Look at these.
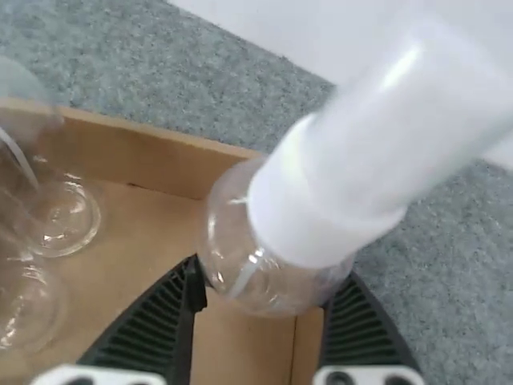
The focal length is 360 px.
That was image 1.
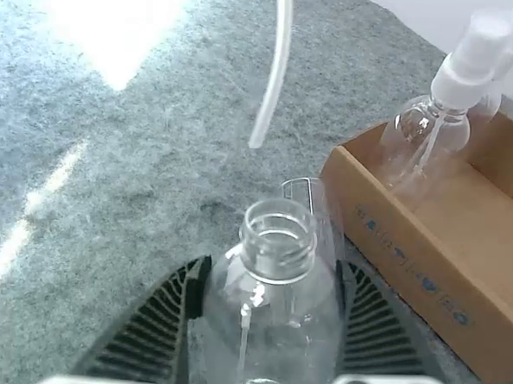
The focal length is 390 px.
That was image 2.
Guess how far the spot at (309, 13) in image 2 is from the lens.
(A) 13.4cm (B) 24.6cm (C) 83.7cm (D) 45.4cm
D
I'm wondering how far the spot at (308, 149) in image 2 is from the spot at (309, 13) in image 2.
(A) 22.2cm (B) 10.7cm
A
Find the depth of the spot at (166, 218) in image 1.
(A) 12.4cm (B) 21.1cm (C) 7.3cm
B
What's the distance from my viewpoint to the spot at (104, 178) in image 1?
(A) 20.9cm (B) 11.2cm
A
